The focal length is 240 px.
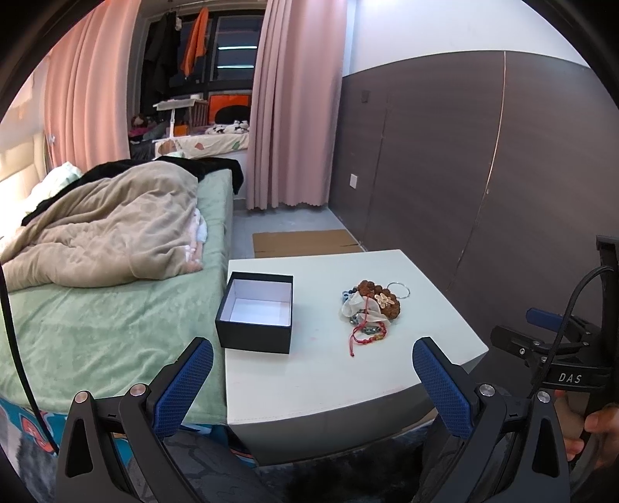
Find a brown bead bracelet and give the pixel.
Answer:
[381,296]

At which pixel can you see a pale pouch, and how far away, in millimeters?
(354, 306), 390 millimeters

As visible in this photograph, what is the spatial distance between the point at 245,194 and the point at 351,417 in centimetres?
180.1

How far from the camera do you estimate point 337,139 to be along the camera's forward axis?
170.8 cm

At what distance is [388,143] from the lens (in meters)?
1.118

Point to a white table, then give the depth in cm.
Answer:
(329, 371), 31.0 cm

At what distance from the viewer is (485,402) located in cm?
5.5

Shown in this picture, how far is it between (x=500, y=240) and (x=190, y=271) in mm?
878

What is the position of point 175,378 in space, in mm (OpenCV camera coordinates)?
(-52, 42, 73)

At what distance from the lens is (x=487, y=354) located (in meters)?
0.625

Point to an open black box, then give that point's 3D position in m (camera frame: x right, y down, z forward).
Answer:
[255,312], at (-0.095, 0.074, 0.390)

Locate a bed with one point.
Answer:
(96, 317)

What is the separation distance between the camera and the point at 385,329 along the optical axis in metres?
0.373

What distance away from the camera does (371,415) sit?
0.320 metres

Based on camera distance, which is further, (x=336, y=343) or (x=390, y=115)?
(x=390, y=115)

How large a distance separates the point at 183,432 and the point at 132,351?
165 mm

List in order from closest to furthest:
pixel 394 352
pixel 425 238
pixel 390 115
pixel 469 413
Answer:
pixel 469 413
pixel 394 352
pixel 425 238
pixel 390 115

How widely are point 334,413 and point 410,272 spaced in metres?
0.376

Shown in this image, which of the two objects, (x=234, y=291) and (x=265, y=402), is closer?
(x=265, y=402)

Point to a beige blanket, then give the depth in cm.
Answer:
(108, 228), 46.7 cm

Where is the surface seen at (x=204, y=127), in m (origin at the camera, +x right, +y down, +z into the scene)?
(-1.040, -1.378, 1.861)

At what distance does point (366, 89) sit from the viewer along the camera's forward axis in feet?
3.877

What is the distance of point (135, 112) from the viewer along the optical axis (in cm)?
162.8
